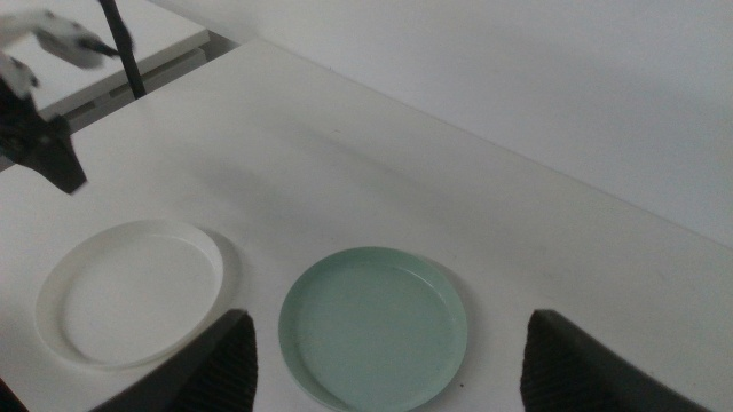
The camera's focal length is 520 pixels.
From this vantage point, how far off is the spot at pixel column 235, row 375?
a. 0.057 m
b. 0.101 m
b.
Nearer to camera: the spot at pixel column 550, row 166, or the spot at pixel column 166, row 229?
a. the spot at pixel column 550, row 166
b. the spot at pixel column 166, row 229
b.
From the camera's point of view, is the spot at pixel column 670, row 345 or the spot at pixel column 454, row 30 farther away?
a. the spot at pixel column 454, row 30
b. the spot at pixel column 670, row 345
a.
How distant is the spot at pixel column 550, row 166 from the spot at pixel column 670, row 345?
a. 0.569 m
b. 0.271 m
b.
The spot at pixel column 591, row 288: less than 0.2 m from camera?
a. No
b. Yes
a.
